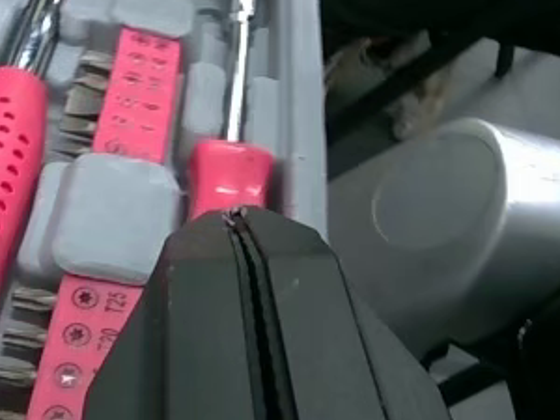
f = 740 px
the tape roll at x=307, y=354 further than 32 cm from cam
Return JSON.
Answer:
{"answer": null}
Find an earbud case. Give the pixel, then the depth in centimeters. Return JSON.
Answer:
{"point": null, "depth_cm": null}
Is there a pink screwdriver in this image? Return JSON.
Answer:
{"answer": true}
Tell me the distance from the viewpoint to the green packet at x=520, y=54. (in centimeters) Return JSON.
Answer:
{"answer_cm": null}
